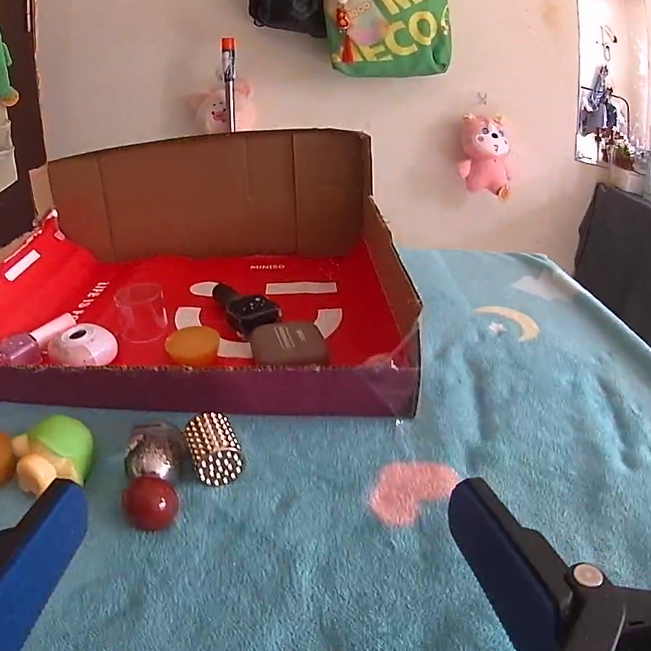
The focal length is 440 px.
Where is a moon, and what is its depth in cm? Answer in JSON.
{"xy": [529, 329], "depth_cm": 32.8}
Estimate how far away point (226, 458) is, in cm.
20.8
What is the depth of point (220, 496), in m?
0.207
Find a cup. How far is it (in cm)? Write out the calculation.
Position in the image: (140, 303)
Edges: (119, 316), (164, 308)
Size in the image = sqrt((164 - 119)**2 + (316 - 308)**2) = 46 px
Actual size ~ 3.5 cm
Depth = focal length * actual size / size in the image = 440 * 3.5 / 46 = 33.5 cm
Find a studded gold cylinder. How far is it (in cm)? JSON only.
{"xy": [215, 448], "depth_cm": 20.5}
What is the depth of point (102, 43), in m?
1.060
